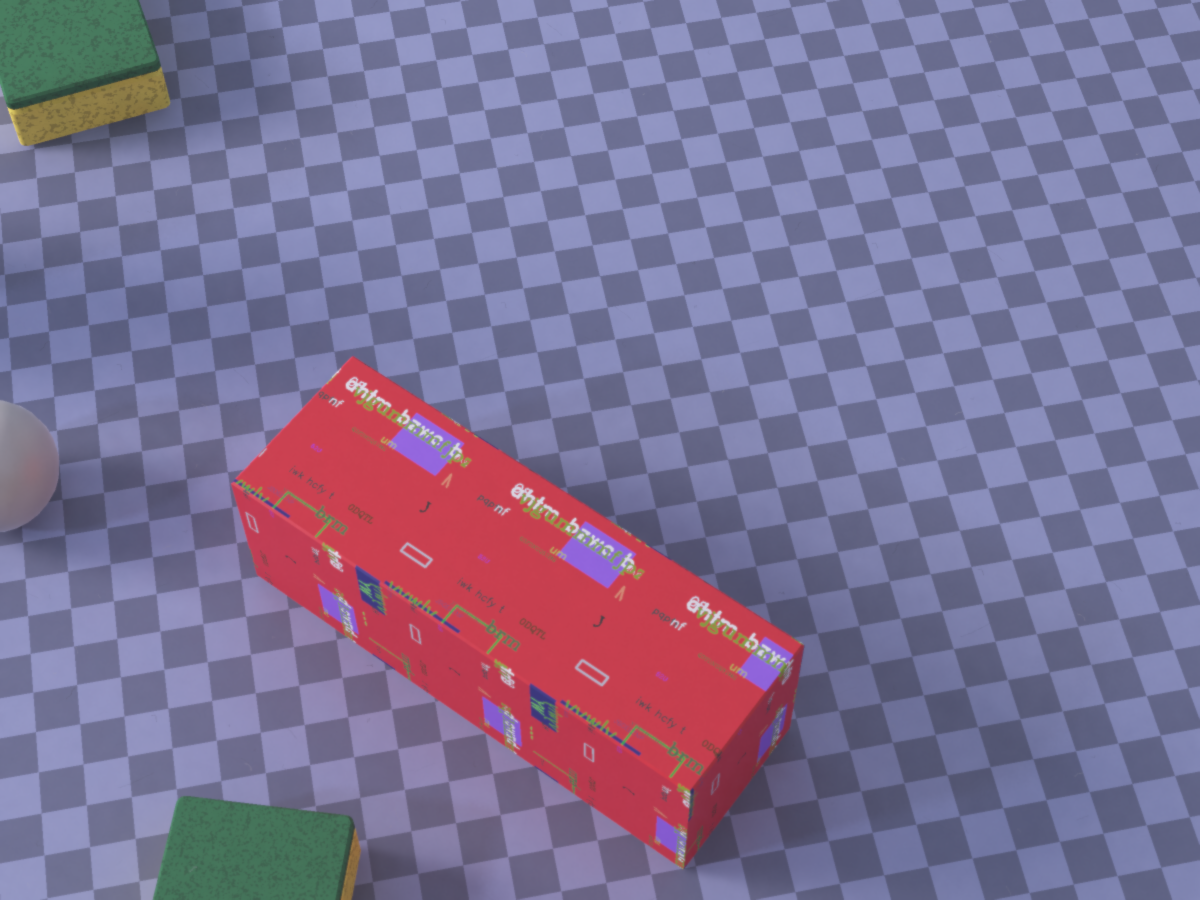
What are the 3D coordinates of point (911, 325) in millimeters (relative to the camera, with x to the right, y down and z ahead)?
(122, -49, 860)

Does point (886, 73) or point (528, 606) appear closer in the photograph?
point (528, 606)

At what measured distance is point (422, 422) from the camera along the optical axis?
0.757 metres

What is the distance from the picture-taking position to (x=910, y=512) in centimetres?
81.6

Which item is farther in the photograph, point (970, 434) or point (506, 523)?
point (970, 434)

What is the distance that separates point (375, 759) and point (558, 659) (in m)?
0.094

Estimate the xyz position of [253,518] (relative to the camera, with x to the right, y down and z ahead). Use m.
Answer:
(-0.120, 0.024, 0.757)

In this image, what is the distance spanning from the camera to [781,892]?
2.427ft

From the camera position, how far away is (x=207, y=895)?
0.710m

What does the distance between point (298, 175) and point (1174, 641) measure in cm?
39.2

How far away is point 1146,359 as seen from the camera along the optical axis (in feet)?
2.794

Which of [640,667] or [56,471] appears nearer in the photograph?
[640,667]

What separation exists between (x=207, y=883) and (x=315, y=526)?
122 mm

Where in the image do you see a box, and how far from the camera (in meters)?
[520,608], 0.720 meters

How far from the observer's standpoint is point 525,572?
0.727 metres

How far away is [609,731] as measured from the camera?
697 mm

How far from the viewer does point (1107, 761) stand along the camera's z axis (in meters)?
0.764

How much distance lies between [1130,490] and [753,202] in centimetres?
19.2
